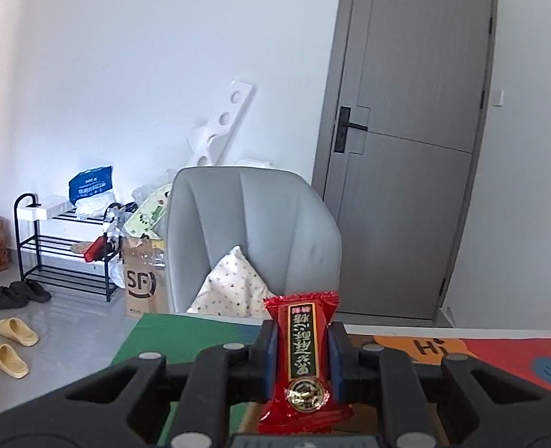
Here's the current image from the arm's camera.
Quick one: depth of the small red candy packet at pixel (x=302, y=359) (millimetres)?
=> ~123 mm
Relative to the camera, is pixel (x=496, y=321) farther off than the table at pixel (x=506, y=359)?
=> yes
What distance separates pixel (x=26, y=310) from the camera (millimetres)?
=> ~1650 mm
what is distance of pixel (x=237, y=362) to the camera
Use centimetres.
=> ~10.1 cm
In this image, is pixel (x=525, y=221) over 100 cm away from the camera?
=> yes
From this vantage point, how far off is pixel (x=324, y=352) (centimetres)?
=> ~12.5 cm
